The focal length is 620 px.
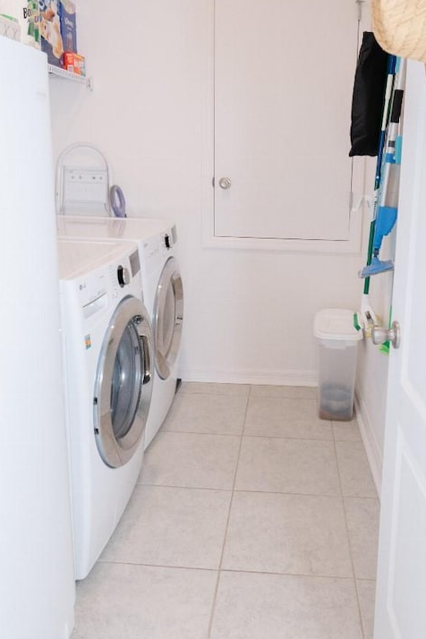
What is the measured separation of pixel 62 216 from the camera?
124 inches

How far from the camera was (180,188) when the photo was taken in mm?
3214

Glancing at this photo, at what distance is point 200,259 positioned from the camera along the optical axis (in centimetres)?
331

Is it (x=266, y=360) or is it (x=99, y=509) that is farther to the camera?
(x=266, y=360)

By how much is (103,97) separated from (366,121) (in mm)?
1535

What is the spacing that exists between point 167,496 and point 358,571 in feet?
2.51

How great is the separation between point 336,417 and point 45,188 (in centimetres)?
206

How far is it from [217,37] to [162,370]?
165cm

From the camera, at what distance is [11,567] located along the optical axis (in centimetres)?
126

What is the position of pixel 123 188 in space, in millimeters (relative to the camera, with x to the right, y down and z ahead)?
(-463, -683, 3242)

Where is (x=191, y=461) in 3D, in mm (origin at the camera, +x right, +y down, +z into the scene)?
(-91, 591, 2632)

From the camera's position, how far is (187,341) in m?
3.45

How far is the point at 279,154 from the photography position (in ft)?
10.2

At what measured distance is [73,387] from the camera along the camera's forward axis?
5.52ft

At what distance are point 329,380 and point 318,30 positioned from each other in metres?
1.68

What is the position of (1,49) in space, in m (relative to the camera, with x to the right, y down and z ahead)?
(-0.38, -0.48, 1.12)

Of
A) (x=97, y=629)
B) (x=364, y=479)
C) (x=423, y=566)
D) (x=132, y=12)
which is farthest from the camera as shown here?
(x=132, y=12)

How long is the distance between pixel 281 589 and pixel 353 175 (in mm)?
1996

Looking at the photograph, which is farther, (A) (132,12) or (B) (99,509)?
(A) (132,12)

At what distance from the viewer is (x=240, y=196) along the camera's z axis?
3.19 m

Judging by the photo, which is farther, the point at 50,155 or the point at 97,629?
the point at 97,629

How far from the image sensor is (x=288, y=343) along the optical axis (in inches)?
134

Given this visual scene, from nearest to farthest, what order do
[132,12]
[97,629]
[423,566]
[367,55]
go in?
[423,566] < [97,629] < [367,55] < [132,12]
